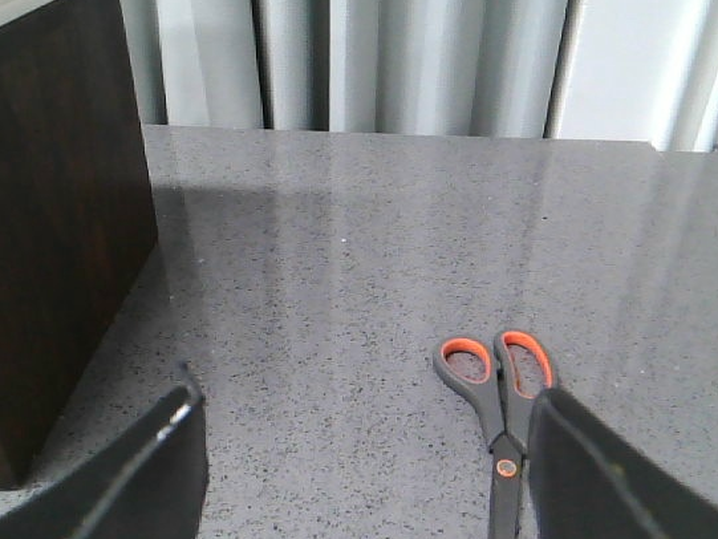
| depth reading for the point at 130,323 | 459 mm. |
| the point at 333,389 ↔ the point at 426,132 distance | 439 mm. |
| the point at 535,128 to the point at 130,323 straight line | 518 mm. |
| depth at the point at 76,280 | 396 mm. |
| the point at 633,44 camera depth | 687 mm. |
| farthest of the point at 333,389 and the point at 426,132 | The point at 426,132. |
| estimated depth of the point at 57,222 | 366 mm. |
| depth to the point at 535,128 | 761 mm. |
